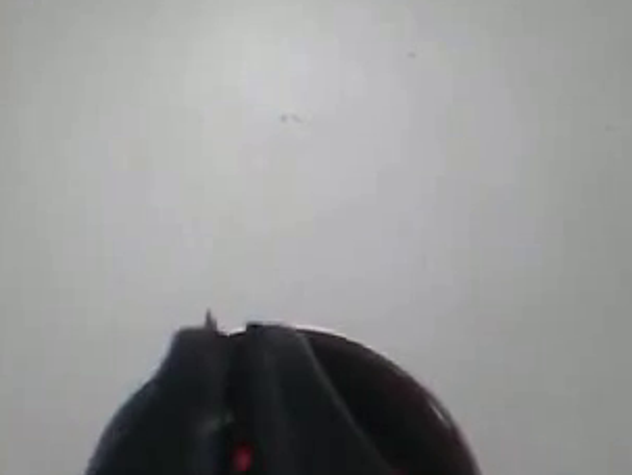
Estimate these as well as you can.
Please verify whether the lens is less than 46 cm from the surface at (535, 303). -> Yes
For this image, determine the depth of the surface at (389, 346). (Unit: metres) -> 0.266 m, roughly.
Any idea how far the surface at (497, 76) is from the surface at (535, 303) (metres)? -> Straight line: 0.071 m.
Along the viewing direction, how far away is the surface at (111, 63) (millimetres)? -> I'd say 310 mm.
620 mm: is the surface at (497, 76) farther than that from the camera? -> No
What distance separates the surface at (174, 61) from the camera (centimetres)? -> Roughly 30.9 cm from the viewpoint.
